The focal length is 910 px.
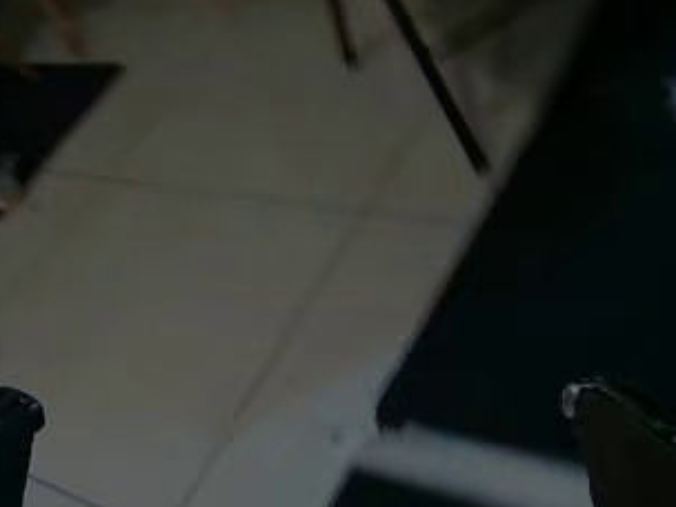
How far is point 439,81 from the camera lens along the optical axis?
1.288m

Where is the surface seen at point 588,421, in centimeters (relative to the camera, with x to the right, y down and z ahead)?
(3.0, 2.0, 11.2)

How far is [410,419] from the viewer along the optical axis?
3.494 feet

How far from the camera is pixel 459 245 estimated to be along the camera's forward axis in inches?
48.68

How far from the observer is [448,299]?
3.845ft

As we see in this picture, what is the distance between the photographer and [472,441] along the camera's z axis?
3.334 ft

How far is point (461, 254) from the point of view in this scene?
4.009ft

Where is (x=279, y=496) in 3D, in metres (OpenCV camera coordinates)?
(-0.069, 0.284, 1.054)

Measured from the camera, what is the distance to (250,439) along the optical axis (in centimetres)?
112.6

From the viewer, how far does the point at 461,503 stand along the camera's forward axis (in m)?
0.971

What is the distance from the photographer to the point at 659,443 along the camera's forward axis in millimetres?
91
